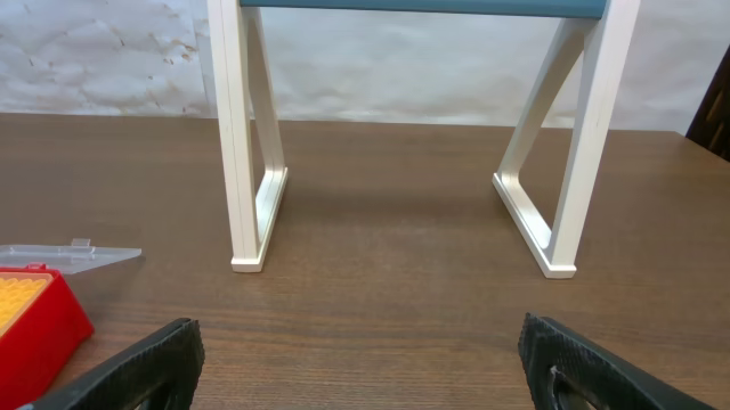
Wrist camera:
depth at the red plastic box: 24 centimetres.
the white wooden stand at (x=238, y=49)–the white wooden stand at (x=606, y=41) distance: 27 centimetres.
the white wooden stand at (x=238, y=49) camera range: 27 centimetres.
